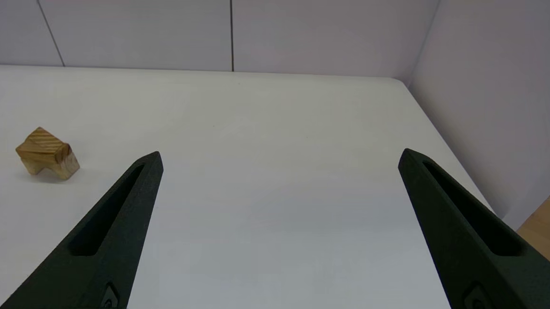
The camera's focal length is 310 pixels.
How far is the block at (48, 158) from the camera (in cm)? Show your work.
Physical size ~ 7.5 cm
Endpoints: (27, 137), (68, 178)
Size in pixels = sqrt((68 - 27)**2 + (178 - 137)**2) = 58 px
Depth = focal length * physical size / size in pixels = 310 * 7.5 / 58 = 40.1 cm
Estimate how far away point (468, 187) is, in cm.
40.1
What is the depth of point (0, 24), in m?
0.65
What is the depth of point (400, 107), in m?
0.58
